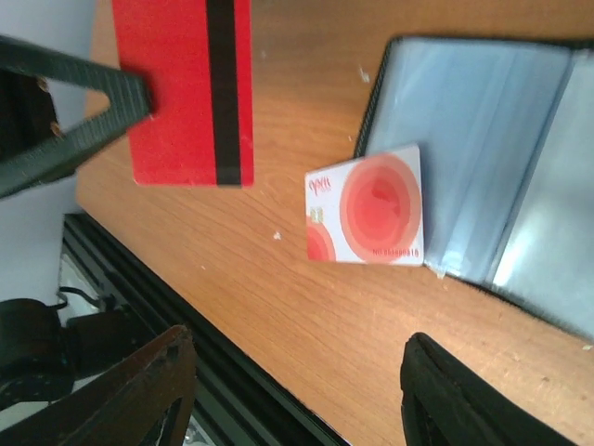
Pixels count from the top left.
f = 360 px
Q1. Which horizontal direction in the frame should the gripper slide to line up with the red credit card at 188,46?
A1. left

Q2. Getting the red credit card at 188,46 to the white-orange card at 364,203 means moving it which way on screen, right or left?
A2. right

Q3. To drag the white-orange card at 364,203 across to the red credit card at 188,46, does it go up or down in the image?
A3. up

